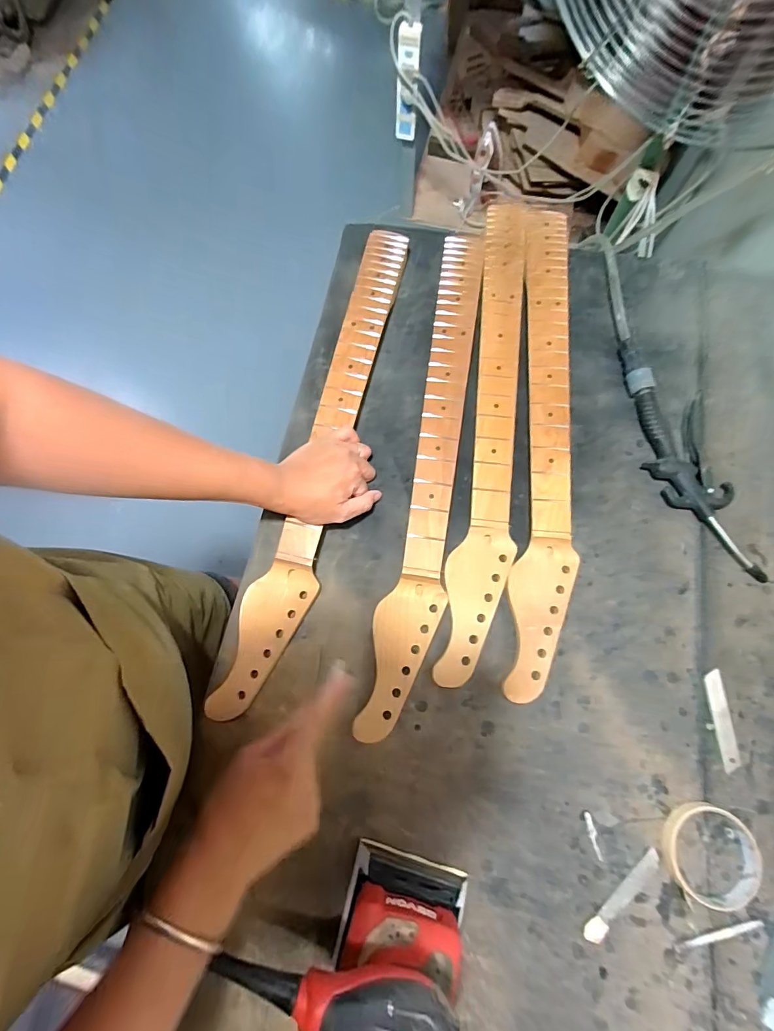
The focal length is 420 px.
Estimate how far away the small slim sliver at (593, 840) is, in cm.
41.8
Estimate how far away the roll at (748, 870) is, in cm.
40.6
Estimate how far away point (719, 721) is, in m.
0.446
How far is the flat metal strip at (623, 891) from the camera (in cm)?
40.4
